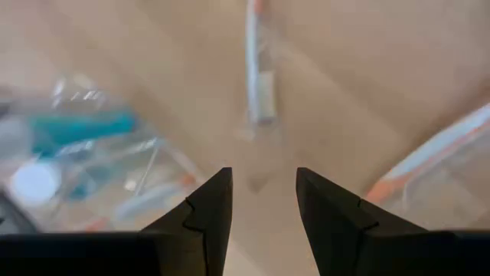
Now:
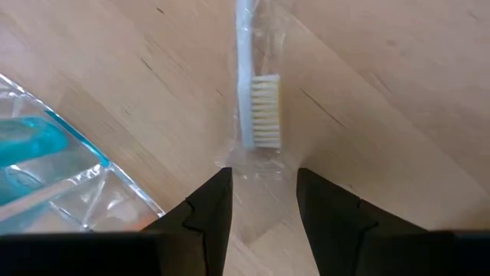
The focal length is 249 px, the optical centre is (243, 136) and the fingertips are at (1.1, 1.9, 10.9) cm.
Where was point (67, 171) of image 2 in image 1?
[132, 143]
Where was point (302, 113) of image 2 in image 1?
[288, 97]
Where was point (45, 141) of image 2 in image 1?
[118, 124]
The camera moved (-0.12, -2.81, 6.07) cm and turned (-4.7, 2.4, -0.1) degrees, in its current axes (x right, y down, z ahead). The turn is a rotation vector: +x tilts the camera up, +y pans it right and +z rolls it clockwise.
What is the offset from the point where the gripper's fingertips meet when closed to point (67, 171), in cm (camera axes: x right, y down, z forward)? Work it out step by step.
Same point in image 1: (132, 143)
Lens distortion: small
Corrected for the turn = (132, 143) rotated by (4.7, -2.4, 0.1) degrees = (119, 122)
Disparity in x = 119 - 67 = 52 px
Pixels from centre = 119 - 243 = -124 px
Depth = (focal length × move right - pixels from centre × move ahead) / disparity = (249 × (-0.12) - (-124) × 6.07) / 52 = (-29.88 - (-752.68)) / 52 = 722.8 / 52 = 13.9 cm
Right of the camera = (x - centre x) × depth / focal length = (67 - 243) × 13.9 / 249 = -9.8 cm
Down from the camera = (y - centre y) × depth / focal length = (171 - 136) × 13.9 / 249 = 2.0 cm
From the fingertips = (right, down, depth) - fingertips = (-9.8, 2.0, 13.9) - (1.1, 1.9, 10.9) = (-10.9, 0.1, 3.0) cm
Would the fingertips close on that exact spot? no
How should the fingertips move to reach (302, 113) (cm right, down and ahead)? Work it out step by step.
Same point in image 1: (288, 97)
Lens distortion: small
Corrected for the turn = (288, 97) rotated by (4.7, -2.4, 0.1) degrees = (278, 76)
Disparity in y = 76 - 113 = -37 px
Pixels from centre = 76 - 136 = -60 px
Depth = (focal length × move down - pixels from centre × move ahead) / disparity = (249 × (-2.81) - (-60) × 6.07) / (-37) = (-699.69 - (-364.2)) / (-37) = -335.49 / (-37) = 9.1 cm
Right of the camera = (x - centre x) × depth / focal length = (302 - 243) × 9.1 / 249 = 2.2 cm
Down from the camera = (y - centre y) × depth / focal length = (113 - 136) × 9.1 / 249 = -0.8 cm
From the fingertips = (right, down, depth) - fingertips = (2.2, -0.8, 9.1) - (1.1, 1.9, 10.9) = (1.1, -2.7, -1.8) cm
Would the fingertips close on that exact spot? no
